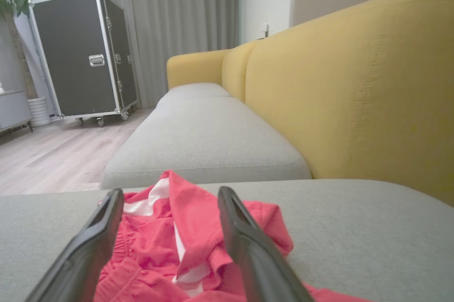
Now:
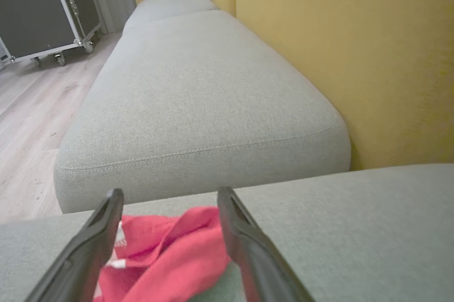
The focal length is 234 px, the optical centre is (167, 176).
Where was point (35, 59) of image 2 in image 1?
[79, 119]
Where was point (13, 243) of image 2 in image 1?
[87, 190]
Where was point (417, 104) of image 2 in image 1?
[344, 146]
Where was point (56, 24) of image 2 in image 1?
[103, 96]
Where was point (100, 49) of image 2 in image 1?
[133, 119]
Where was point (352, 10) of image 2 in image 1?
[307, 95]
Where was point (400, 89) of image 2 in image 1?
[333, 138]
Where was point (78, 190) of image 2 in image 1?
[118, 187]
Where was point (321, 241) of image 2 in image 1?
[265, 192]
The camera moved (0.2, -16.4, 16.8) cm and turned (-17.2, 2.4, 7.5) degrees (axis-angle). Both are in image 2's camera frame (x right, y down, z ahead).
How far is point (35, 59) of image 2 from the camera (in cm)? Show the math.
Same point in image 1: (79, 119)
Lens distortion: small
Corrected for the turn = (79, 119) rotated by (17.2, -2.4, -7.5) degrees = (43, 50)
Disparity in y = 50 - 59 = -9 px, too small to triangulate
Depth: about 231.9 cm
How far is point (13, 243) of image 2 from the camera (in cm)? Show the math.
Same point in image 1: (87, 190)
Lens distortion: small
Corrected for the turn = (87, 190) rotated by (17.2, -2.4, -7.5) degrees = (72, 130)
Disparity in y = 130 - 243 = -113 px
Pixels from centre = 130 - 176 = -46 px
Depth = (focal length * move down - pixels from centre * move ahead) / disparity = (234 * (-16.4) - (-46) * 16.8) / (-113) = (-3837.6 - (-772.8)) / (-113) = -3064.8 / (-113) = 27.1 cm
